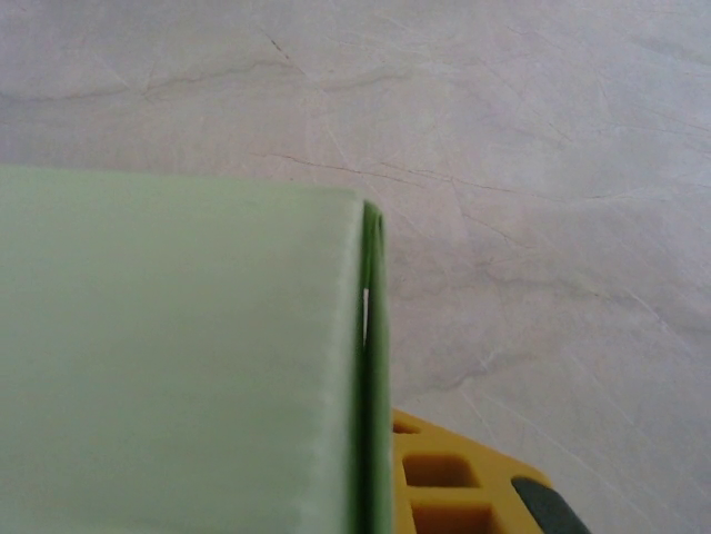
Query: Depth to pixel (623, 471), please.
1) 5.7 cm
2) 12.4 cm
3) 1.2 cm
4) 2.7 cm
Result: 2
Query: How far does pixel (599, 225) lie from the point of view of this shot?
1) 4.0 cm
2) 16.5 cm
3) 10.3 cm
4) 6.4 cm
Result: 2
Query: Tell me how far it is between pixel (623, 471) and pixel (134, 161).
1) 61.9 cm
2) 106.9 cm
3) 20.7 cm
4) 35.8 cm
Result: 3
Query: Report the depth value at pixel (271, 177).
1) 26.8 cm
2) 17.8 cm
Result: 2
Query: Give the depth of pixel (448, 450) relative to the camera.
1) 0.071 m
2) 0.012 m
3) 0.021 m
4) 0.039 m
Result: 1
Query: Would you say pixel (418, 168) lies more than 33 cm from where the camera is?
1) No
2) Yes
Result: 1
